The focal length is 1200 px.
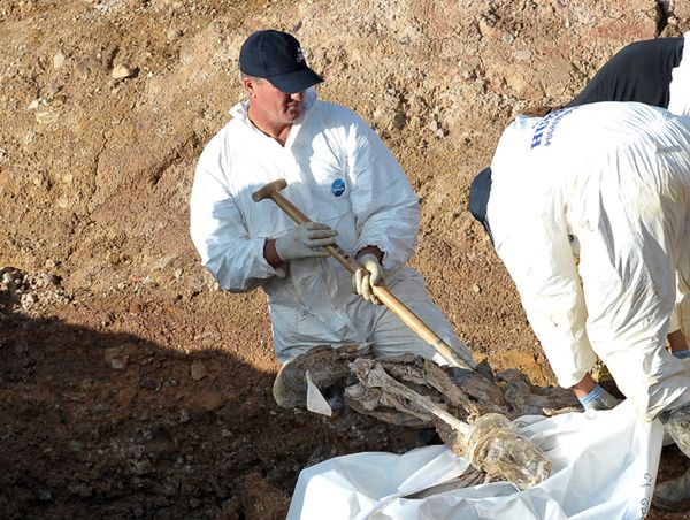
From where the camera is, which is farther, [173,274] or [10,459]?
[173,274]

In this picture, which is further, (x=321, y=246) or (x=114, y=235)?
(x=114, y=235)

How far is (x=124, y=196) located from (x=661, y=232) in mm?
4797

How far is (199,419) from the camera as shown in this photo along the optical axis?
627 cm

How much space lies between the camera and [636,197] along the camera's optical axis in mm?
3949

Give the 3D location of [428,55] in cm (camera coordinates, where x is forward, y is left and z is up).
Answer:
(817, -57, 139)

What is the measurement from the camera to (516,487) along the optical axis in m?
4.40

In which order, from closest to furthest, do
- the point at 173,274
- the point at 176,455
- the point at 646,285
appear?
the point at 646,285, the point at 176,455, the point at 173,274

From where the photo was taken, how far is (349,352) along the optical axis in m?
5.02

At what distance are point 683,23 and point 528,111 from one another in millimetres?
4004

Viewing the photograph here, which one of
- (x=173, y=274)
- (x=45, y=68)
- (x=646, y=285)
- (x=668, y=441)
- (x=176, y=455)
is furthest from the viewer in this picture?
(x=45, y=68)

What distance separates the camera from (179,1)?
8938 millimetres

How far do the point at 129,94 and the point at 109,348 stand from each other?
2357 millimetres

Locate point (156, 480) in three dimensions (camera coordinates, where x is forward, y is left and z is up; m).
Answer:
(6.11, 0.96, -1.12)

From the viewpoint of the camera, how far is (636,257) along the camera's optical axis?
396 centimetres

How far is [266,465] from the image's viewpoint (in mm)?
6082

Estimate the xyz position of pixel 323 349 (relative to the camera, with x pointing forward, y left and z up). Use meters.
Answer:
(5.03, 0.09, -0.37)

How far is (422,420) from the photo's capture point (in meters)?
4.80

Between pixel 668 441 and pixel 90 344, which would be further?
pixel 90 344

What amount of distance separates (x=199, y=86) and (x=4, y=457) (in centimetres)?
323

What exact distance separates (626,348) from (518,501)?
68 centimetres

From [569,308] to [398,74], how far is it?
4260 mm

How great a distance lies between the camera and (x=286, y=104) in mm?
5023
